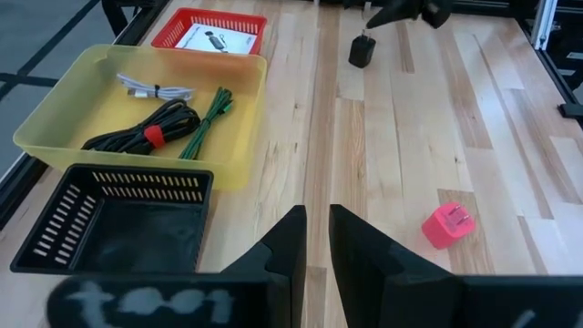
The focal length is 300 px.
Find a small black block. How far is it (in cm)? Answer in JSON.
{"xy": [363, 50], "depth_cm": 47.3}
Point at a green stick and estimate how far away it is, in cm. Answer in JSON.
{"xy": [205, 122], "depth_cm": 39.3}
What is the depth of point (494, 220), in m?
0.343
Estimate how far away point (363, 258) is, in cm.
7.1
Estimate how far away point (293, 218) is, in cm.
9.2
